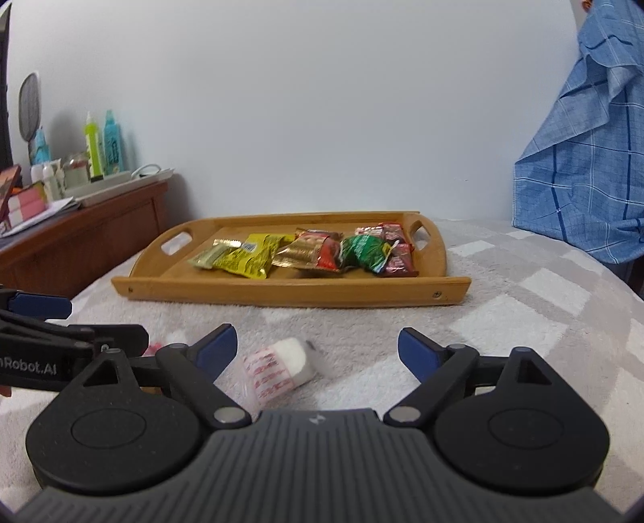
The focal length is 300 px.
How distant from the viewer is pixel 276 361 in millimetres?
185

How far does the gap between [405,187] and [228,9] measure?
59.8 centimetres

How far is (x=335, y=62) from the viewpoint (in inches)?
20.98

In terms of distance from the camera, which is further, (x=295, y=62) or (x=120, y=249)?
(x=295, y=62)

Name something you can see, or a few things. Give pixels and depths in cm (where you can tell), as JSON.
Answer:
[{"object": "wooden tray", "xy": [281, 291], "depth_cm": 26.5}, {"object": "brown wooden cabinet", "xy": [93, 237], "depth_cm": 43.1}, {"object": "grey-white blanket", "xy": [523, 329], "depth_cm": 21.0}, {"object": "white snack", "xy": [278, 369], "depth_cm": 18.1}, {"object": "blue checked cloth", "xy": [587, 160]}]

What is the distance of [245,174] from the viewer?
0.668 m

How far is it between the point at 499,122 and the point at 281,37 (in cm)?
50.6

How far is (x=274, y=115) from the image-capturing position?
23.72 inches

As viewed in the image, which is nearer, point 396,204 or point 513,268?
point 513,268

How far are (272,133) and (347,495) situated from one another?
0.668m

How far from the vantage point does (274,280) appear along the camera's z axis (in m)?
0.267

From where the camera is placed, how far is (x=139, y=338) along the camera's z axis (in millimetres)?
148

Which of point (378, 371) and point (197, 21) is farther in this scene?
point (197, 21)

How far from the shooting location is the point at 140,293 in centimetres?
29.2

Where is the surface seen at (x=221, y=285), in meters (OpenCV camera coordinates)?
(-0.091, 0.028, 0.271)

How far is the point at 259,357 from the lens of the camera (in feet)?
0.618

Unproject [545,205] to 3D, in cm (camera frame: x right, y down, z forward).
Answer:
(46.8, -10.5, 48.3)

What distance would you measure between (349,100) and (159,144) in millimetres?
495
